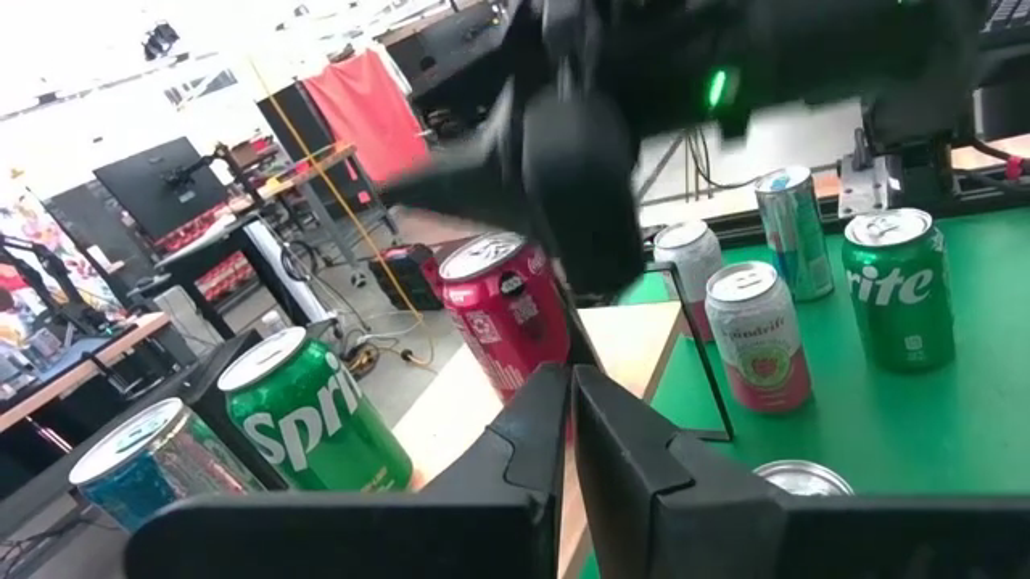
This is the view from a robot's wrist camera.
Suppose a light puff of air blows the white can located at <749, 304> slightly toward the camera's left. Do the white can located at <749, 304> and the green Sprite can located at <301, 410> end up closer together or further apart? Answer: Closer together.
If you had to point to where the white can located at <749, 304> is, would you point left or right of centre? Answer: Right.
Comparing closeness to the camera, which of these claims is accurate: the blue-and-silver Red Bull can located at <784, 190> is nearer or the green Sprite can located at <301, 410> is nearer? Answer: The green Sprite can is nearer.
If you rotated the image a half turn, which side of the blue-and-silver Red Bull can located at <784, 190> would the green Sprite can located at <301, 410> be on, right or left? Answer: Right.
